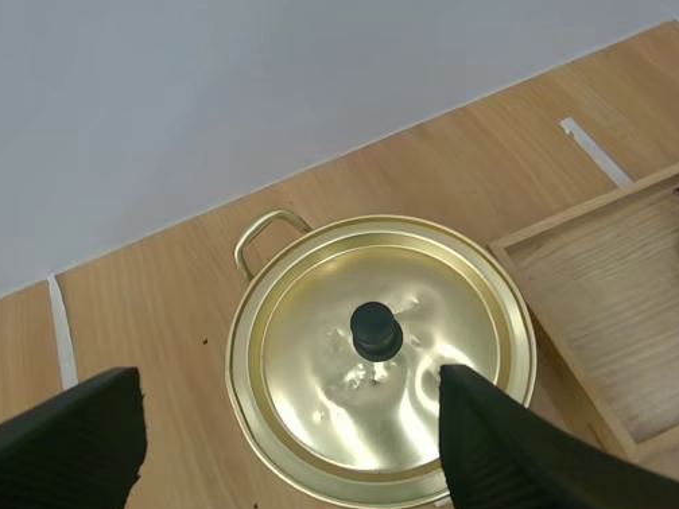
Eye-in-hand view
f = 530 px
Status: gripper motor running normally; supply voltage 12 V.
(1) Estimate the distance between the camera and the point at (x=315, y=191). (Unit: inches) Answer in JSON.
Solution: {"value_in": 17.6}
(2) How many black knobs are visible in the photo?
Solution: One knob.
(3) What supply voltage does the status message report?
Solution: 12 V.
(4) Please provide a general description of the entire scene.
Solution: A round, gold-coloured metal pot with its lid on rests on a wooden surface, beside a shallow wooden tray that is partly in view on the right. Strips of white tape mark the surface, and a plain pale area lies beyond its edge. Two dark gripper fingers extend into the view from the bottom.
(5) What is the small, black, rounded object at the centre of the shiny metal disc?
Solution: It is the knob of a lid.
